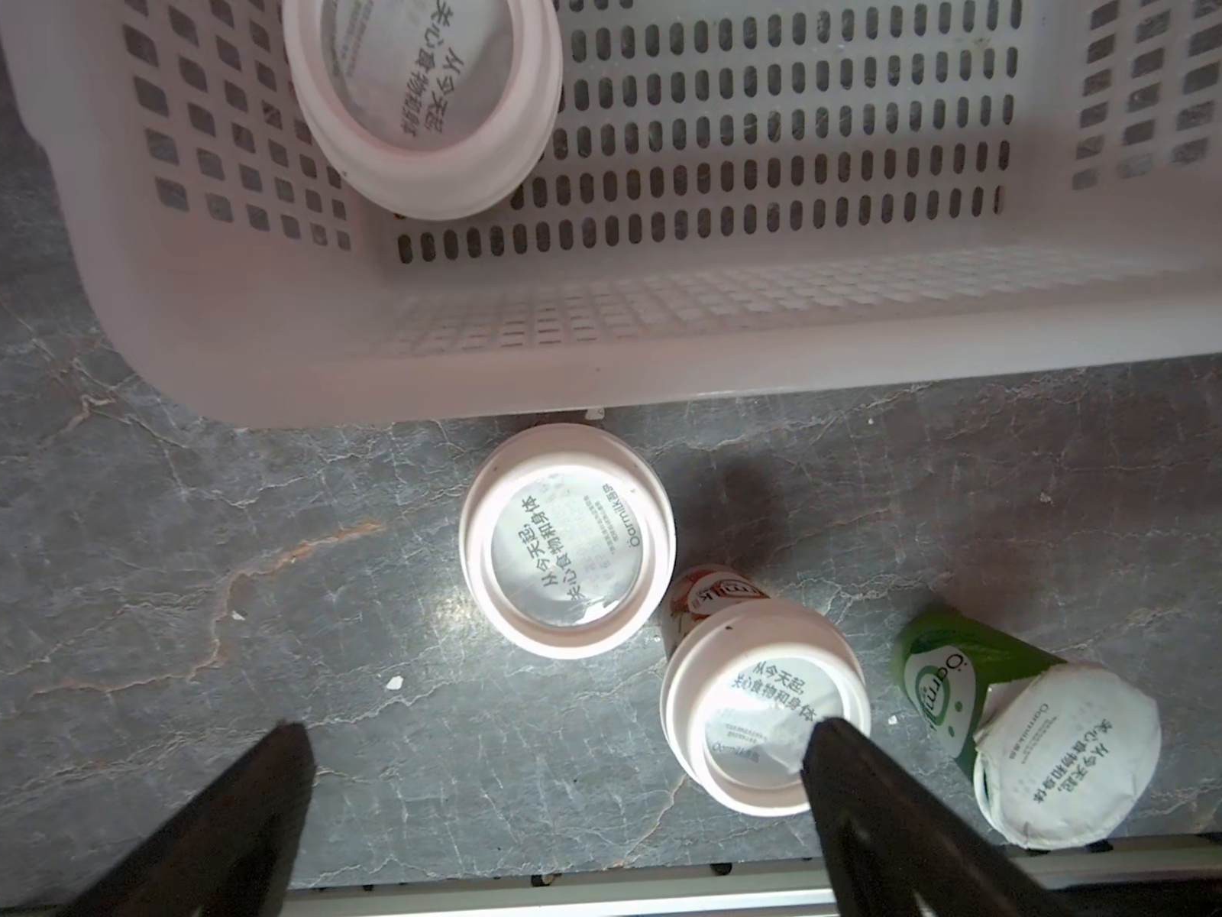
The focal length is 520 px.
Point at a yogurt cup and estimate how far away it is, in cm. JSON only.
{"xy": [765, 670], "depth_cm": 18.3}
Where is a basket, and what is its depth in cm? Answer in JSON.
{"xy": [862, 192], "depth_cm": 21.2}
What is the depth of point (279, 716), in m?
0.26
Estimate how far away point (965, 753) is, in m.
0.20
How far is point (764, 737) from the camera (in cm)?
19.1
